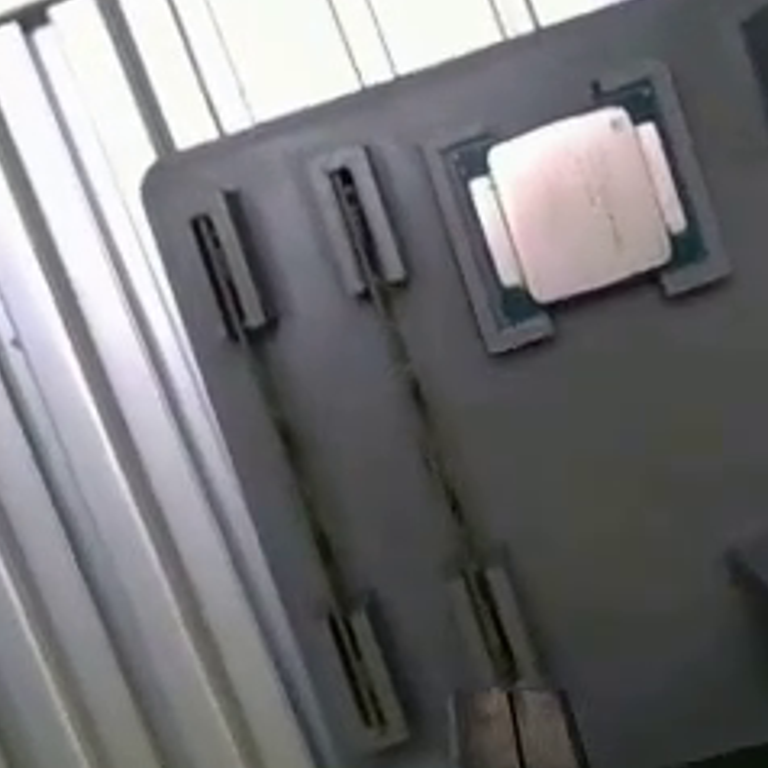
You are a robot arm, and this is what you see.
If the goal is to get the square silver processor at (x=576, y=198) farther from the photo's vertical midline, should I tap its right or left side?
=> left
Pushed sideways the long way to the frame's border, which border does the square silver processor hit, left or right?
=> left
